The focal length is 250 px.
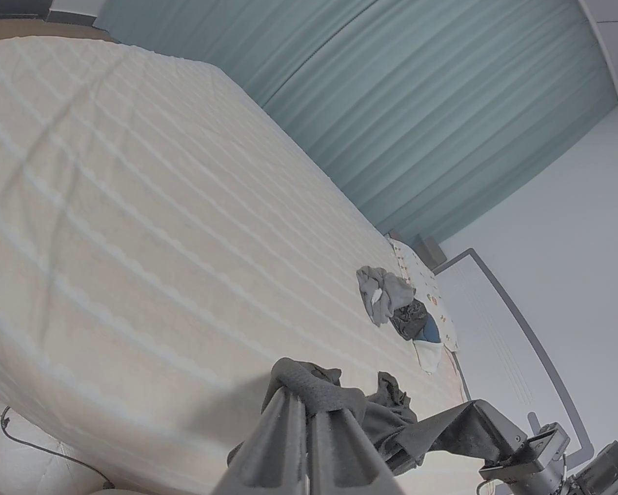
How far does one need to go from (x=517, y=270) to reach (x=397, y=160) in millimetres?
1063

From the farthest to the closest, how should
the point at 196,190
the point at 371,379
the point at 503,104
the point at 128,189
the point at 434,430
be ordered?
the point at 503,104, the point at 371,379, the point at 196,190, the point at 128,189, the point at 434,430

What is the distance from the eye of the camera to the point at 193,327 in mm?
295

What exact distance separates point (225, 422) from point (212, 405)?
2.5cm

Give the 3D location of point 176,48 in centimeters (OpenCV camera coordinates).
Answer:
(-89.2, -136.3, 133.7)

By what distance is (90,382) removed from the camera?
170mm

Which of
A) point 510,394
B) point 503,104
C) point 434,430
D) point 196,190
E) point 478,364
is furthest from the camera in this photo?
point 503,104

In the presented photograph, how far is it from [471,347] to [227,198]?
1.41 meters

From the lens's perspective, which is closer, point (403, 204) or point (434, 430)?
point (434, 430)

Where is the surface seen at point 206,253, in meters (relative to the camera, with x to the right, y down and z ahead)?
(-0.165, 0.008, 0.387)

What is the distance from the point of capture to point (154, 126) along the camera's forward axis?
0.46 metres

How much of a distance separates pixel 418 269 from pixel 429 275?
0.26 meters

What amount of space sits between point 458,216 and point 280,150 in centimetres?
154.0

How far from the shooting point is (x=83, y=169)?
0.920 ft

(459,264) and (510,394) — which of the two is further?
(459,264)

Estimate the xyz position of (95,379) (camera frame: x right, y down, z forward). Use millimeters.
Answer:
(-203, 122, 175)

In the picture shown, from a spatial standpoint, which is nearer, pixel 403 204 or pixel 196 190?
pixel 196 190

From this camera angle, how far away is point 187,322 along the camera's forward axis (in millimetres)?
292

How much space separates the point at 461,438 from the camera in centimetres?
20.4

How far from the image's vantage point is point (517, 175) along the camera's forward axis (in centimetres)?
160.9

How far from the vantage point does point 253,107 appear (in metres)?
1.20

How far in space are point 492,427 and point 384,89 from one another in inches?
68.87

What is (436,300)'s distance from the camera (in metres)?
1.22
